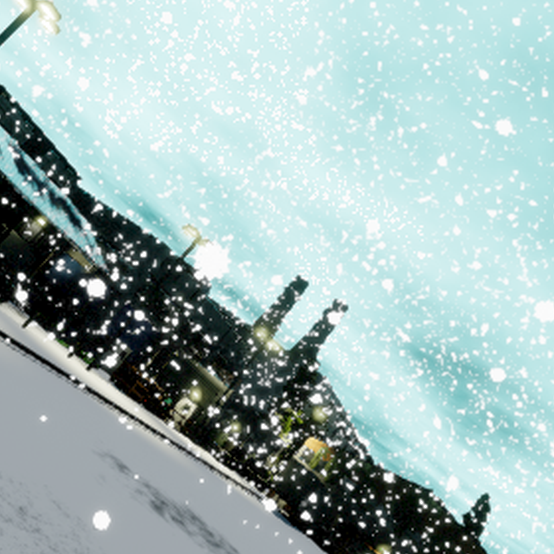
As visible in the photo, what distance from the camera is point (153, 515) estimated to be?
49.3 ft

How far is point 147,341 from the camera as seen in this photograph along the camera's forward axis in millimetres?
50954

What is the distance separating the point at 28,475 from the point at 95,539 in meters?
1.55

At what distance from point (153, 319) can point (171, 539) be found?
3689 centimetres

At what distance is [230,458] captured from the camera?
51.6 meters

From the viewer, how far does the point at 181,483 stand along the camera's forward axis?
2396 centimetres

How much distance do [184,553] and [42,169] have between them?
39865 millimetres

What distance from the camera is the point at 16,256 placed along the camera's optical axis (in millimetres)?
45959

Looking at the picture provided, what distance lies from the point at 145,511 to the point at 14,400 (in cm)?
408

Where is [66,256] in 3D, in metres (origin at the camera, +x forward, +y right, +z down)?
(48.84, -16.93, -1.64)

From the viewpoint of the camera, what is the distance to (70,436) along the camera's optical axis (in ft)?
52.3

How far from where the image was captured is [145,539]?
12.5 metres

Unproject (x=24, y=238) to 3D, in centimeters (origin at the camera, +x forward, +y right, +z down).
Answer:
(4534, -1889, -285)

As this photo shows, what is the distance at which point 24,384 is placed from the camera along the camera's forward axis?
1761 centimetres

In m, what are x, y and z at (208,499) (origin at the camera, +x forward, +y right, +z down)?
(26.08, -2.96, 9.19)

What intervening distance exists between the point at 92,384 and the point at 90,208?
80.2ft

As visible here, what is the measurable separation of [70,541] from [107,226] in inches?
1662

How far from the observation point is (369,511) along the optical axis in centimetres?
6235

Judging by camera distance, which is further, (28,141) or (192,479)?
(28,141)
